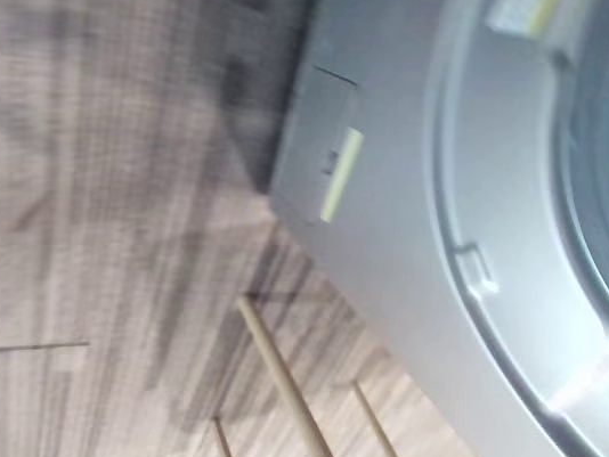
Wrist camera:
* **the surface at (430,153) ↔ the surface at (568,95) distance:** 0.09 meters.
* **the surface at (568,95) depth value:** 0.23 meters.
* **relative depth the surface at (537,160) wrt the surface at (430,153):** -0.05 meters.
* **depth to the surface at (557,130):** 0.23 meters.
